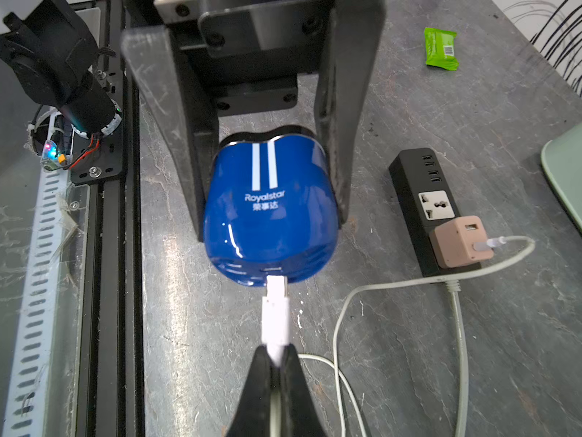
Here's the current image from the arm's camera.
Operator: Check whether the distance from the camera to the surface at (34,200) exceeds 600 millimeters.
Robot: no
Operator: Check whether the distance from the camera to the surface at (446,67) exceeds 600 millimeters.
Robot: no
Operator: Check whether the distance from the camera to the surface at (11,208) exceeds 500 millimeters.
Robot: no
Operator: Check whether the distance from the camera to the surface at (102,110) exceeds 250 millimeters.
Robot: yes
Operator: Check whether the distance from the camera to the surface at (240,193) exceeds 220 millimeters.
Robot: no
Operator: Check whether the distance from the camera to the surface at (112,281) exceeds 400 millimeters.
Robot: no
